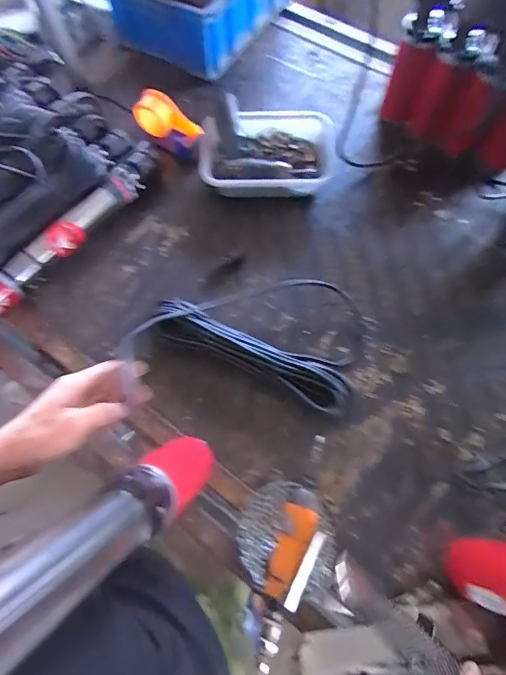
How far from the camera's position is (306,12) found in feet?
3.449

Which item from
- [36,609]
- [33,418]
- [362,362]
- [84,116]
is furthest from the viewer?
[84,116]

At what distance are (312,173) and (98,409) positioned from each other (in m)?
0.606

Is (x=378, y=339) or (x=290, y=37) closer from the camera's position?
(x=378, y=339)

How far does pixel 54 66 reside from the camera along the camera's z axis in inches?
37.13

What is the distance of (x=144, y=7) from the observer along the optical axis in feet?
2.869

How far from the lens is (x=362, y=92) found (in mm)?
942

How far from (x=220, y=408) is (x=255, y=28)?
3.175 feet

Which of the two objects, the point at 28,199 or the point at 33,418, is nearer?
the point at 33,418

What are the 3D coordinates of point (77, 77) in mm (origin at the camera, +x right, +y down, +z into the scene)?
(-423, -625, 954)

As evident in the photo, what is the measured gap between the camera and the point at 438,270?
0.756m

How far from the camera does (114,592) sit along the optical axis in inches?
15.01

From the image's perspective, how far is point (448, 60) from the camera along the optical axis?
0.742 meters

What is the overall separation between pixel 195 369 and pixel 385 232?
0.458m

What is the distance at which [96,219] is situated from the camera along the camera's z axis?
0.756 m

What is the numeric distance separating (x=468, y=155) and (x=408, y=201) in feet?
0.450

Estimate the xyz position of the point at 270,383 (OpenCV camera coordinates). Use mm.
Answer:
(28, 75, 650)

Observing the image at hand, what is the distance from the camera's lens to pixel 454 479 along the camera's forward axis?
1.979ft

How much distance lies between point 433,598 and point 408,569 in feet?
0.144

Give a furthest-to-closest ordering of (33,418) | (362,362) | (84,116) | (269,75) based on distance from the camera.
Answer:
(269,75), (84,116), (362,362), (33,418)

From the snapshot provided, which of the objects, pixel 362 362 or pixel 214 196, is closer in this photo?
pixel 362 362

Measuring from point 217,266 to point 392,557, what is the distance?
0.541 metres

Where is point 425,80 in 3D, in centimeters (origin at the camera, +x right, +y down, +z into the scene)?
(33.1, -49.5, 77.9)
